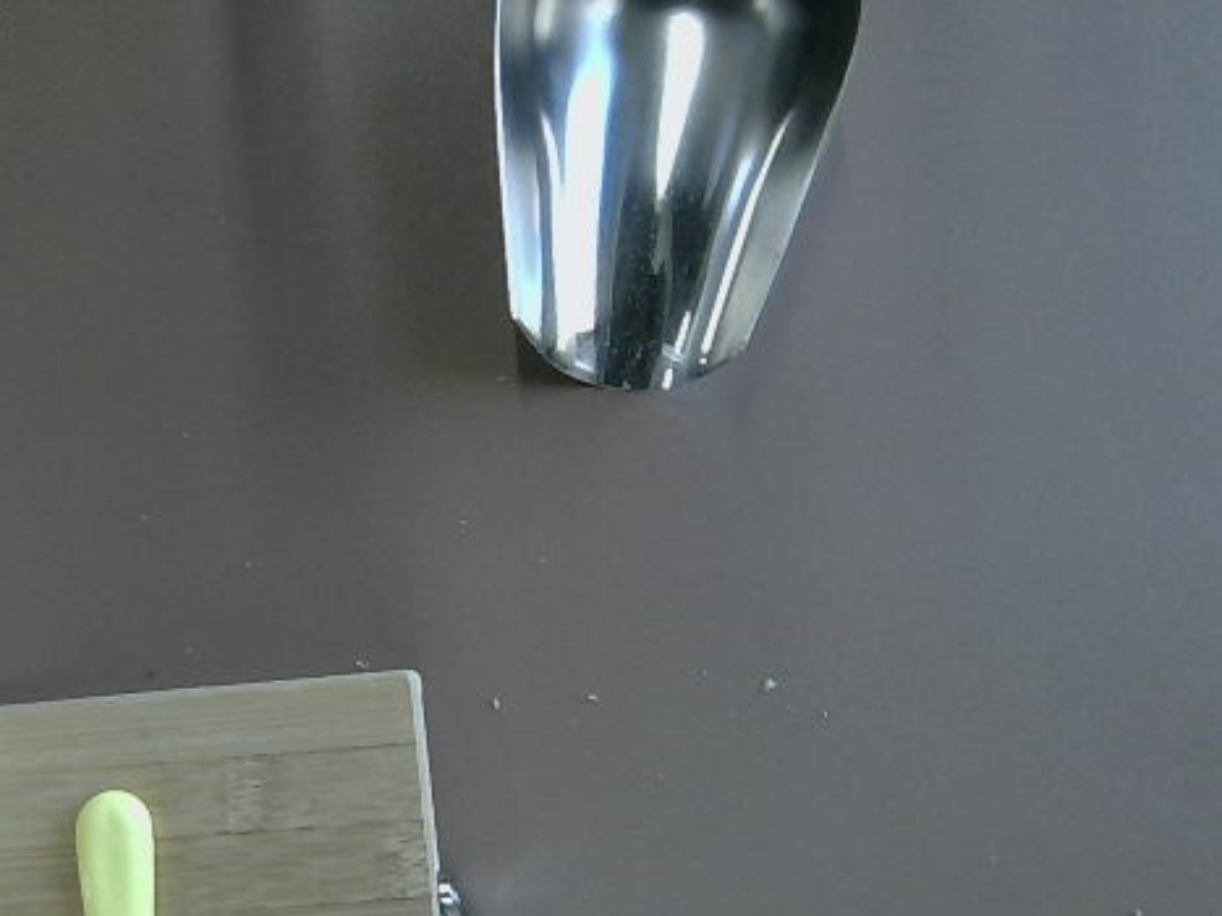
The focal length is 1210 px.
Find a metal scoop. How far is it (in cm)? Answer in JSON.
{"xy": [671, 71], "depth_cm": 33.5}
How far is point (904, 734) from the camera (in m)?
0.352
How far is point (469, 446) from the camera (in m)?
0.366
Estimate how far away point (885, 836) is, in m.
0.352
